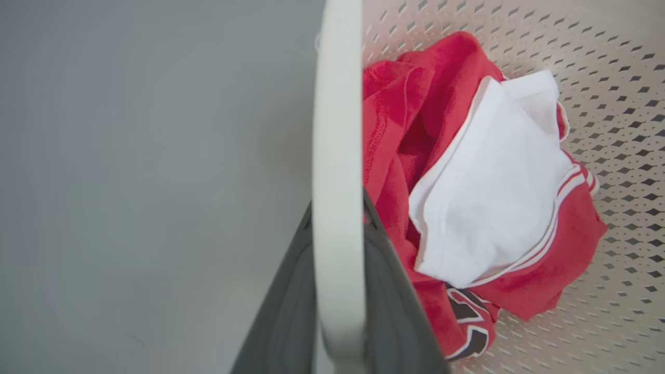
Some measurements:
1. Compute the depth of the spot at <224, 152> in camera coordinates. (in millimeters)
201 mm
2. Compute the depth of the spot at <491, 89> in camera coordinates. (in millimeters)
134 mm
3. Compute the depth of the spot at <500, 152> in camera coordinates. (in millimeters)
149 mm
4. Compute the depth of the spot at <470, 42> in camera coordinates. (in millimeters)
141 mm
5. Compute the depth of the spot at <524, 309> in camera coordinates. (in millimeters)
174 mm
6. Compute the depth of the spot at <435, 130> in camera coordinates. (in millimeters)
139 mm
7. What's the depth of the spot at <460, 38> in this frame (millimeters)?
141 mm
